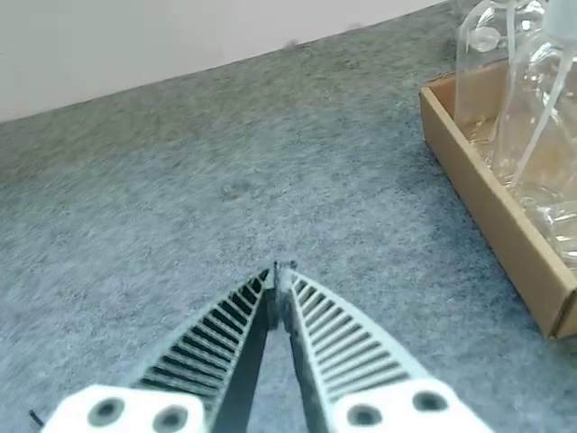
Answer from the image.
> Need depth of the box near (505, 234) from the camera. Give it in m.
0.183 meters
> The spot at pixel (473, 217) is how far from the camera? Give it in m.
0.219 meters
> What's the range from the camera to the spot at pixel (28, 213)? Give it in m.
0.351 meters
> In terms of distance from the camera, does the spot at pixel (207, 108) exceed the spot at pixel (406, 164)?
Yes
